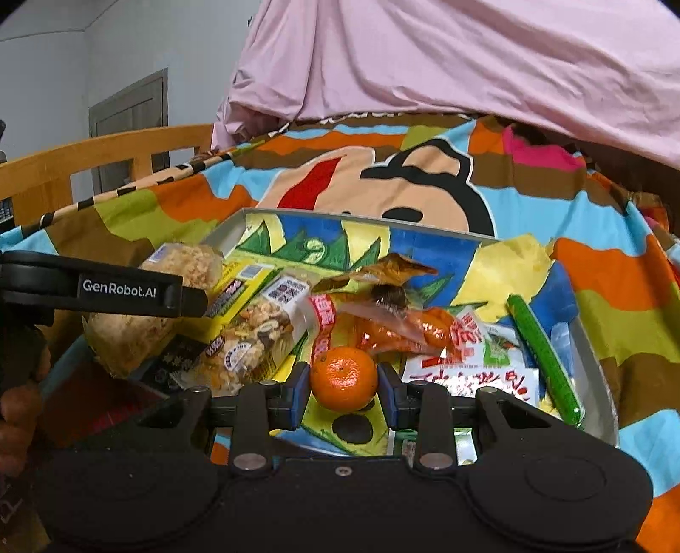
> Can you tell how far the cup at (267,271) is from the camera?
not in this picture
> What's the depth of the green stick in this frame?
0.201 m
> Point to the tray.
(595,366)
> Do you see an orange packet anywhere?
yes
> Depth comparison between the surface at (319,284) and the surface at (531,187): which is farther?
the surface at (531,187)
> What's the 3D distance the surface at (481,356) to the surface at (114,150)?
0.636 m
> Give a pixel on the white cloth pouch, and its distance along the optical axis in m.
not in view
